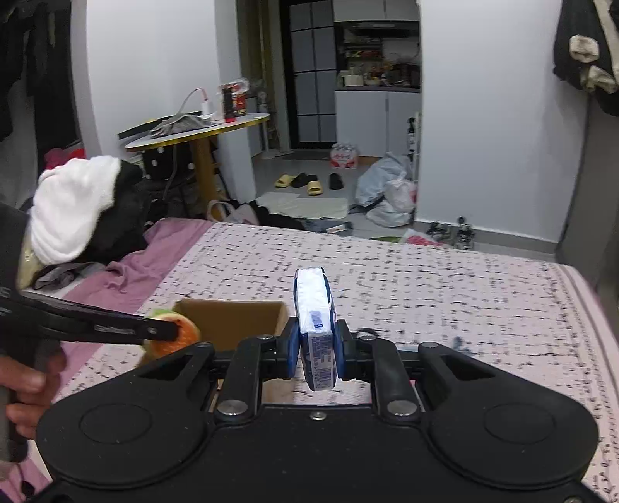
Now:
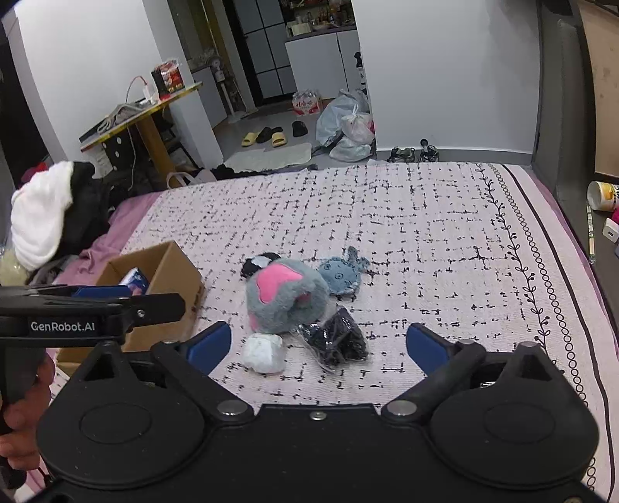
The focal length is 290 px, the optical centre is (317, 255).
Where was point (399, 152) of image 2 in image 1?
[438, 226]
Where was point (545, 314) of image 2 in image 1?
[597, 403]
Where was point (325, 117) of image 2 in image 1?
[368, 177]
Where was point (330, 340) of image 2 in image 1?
hidden
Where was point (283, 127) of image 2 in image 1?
[318, 176]
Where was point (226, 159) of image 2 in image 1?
[258, 196]
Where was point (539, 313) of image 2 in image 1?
[593, 402]
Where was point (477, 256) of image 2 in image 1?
[550, 352]
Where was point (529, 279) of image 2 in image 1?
[586, 373]
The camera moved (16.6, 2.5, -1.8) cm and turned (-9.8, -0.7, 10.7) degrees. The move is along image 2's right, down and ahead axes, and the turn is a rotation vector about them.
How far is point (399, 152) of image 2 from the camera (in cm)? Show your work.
Same point in image 1: (438, 226)
Lens distortion: too large to triangulate
Depth ≈ 130.0 cm
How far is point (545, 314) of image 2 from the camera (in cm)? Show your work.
Same point in image 1: (597, 403)
Lens distortion: too large to triangulate
Depth ≈ 25.9 cm
